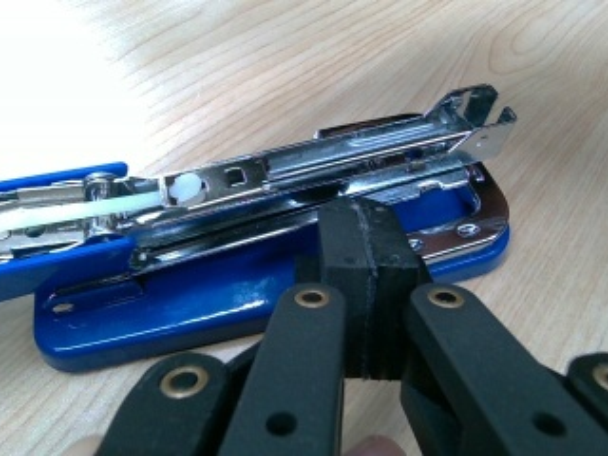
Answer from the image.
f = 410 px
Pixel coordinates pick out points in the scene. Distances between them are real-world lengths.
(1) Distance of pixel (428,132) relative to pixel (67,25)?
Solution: 17.7 centimeters
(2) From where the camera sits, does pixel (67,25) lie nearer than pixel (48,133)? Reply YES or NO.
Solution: NO
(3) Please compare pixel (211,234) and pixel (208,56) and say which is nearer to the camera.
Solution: pixel (211,234)
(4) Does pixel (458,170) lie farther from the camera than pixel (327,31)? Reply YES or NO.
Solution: NO
